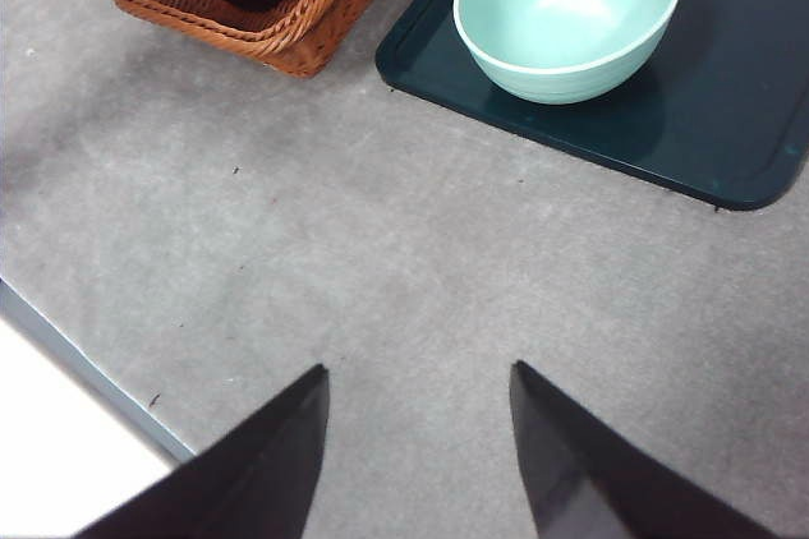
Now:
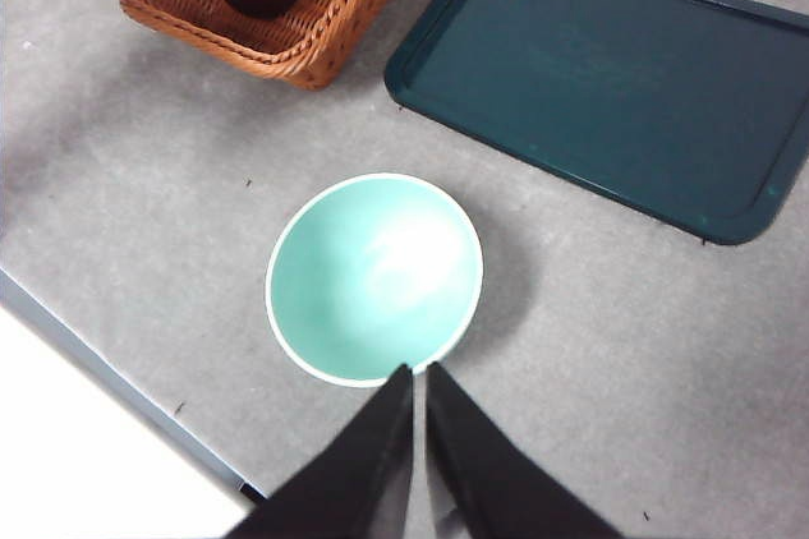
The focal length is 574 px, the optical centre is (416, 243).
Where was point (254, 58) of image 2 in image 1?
[239, 37]
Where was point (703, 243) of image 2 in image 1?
[716, 209]
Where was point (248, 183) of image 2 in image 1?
[236, 170]
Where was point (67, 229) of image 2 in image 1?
[54, 223]
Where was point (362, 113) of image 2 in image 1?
[353, 96]
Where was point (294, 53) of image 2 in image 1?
[278, 29]
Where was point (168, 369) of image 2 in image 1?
[144, 361]
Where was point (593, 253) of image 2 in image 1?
[595, 225]
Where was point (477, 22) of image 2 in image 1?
hidden
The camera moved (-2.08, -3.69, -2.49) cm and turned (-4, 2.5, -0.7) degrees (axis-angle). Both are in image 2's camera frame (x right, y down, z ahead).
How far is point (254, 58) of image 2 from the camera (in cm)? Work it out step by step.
In image 1: (239, 37)
Lens distortion: small
Without the rotation = (239, 37) rotated by (4, -2.5, 0.7) degrees = (209, -15)
Parallax in y = -15 - 58 = -73 px
Pixels from centre = -15 - 243 = -258 px
Depth = (focal length * move down - pixels from centre * move ahead) / parallax = (574 * (-3.69) - (-258) * (-2.49)) / (-73) = (-2118.06 - 642.42) / (-73) = -2760.48 / (-73) = 37.8 cm
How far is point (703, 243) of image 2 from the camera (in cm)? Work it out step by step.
In image 1: (716, 209)
Lens distortion: small
Without the rotation = (716, 209) rotated by (4, -2.5, 0.7) degrees = (687, 173)
Parallax in y = 173 - 243 = -70 px
Pixels from centre = 173 - 243 = -70 px
Depth = (focal length * move down - pixels from centre * move ahead) / parallax = (574 * (-3.69) - (-70) * (-2.49)) / (-70) = (-2118.06 - 174.3) / (-70) = -2292.36 / (-70) = 32.7 cm
